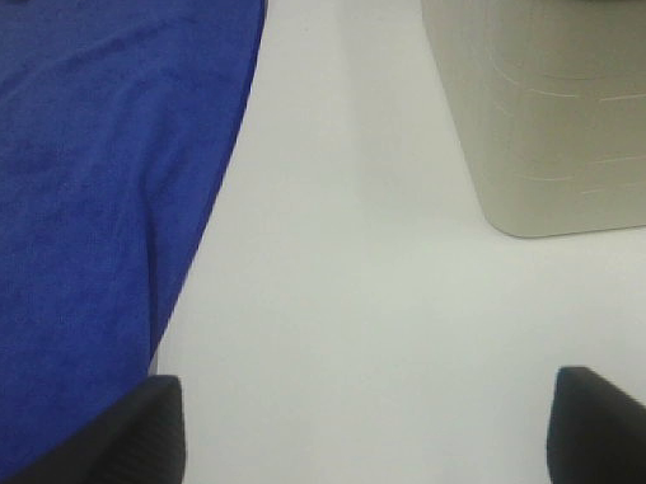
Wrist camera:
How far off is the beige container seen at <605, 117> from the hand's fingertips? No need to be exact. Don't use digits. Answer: Twenty-nine centimetres
